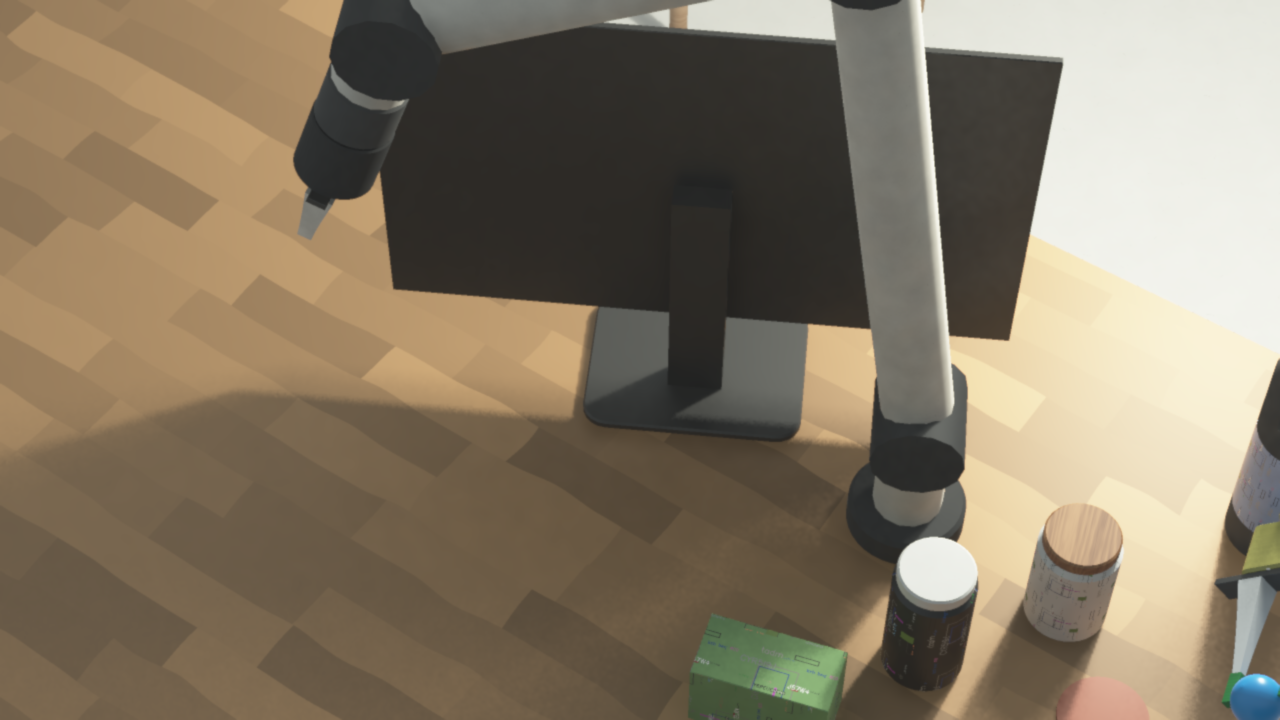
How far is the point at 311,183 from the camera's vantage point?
6.692ft

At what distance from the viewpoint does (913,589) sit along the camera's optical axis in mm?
2135

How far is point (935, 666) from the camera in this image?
2203 mm

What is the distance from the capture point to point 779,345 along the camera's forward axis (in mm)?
2487

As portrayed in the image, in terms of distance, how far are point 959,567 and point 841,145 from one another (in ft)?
1.29

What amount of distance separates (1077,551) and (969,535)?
0.18 metres

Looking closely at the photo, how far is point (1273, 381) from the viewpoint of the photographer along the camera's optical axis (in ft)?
7.16

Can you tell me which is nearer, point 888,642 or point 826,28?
point 888,642

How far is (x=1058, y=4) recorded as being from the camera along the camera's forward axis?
3.80 m

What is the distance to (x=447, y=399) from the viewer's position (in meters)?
2.45

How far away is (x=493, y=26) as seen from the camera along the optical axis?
1.88 meters

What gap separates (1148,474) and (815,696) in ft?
1.54

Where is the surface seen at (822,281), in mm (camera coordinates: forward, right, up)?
(2346, 177, 76)

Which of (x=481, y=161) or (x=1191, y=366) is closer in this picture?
(x=481, y=161)

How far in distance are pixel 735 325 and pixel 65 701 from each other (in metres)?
0.77

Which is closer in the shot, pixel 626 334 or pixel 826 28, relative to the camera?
pixel 626 334

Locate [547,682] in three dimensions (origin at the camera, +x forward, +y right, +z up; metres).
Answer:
(2.247, -0.086, -0.299)
